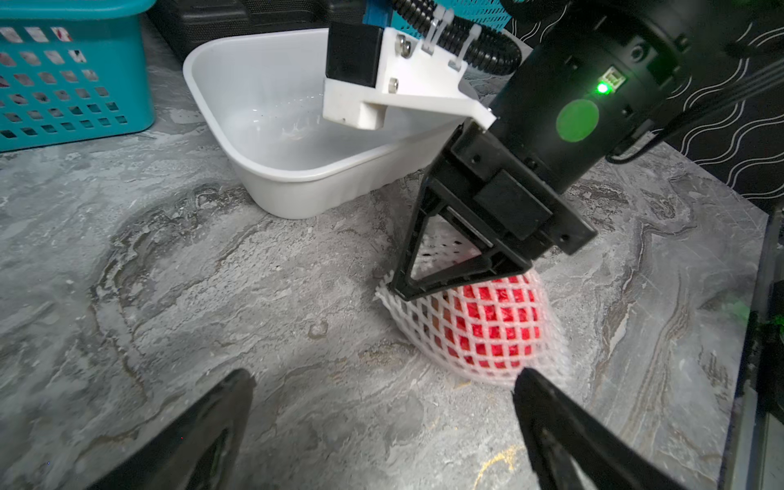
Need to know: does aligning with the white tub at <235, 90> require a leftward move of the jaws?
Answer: Yes.
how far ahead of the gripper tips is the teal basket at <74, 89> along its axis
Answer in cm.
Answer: About 14.5cm.
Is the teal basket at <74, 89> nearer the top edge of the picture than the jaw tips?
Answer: Yes.
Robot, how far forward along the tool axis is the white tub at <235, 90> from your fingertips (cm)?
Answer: About 21.8cm.
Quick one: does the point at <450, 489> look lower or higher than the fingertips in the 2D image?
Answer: Lower.
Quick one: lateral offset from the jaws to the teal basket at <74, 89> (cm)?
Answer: Left 21.3cm.
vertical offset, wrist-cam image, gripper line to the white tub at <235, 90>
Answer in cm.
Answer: Up 8.3cm.
